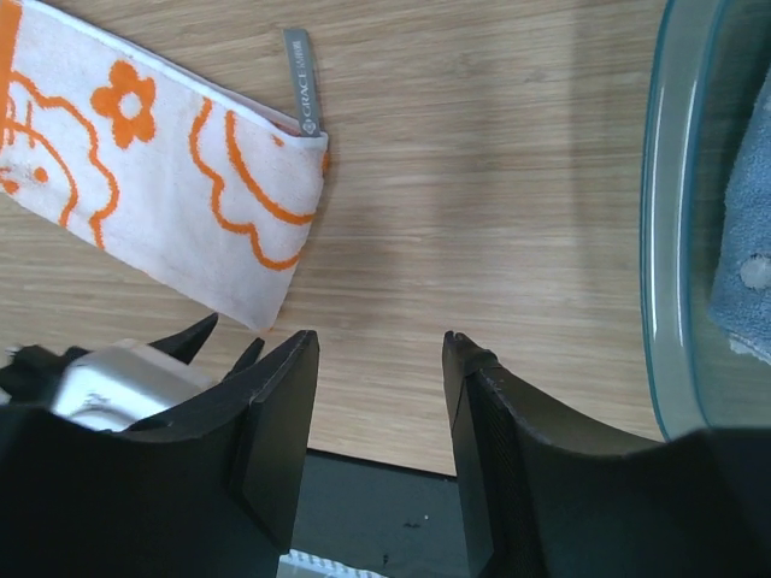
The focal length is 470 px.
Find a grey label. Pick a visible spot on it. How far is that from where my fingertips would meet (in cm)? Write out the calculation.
Where the fingertips would meet: at (378, 345), depth ≈ 14.9 cm
Grey label: at (295, 39), depth ≈ 24.9 cm
Forward = object depth - fingertip depth = 24.9 - 14.9 = 10.0 cm
Right of the fingertips ≈ -4.6 cm
Down from the fingertips ≈ -15.1 cm
Straight-line distance = √(forward² + right² + down²) = √(10.0² + (-4.6)² + (-15.1)²) = 18.7 cm
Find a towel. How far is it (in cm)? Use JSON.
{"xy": [170, 171], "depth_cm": 29.2}
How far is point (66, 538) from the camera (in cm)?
4.1
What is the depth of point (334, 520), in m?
0.372
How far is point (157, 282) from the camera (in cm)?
35.4
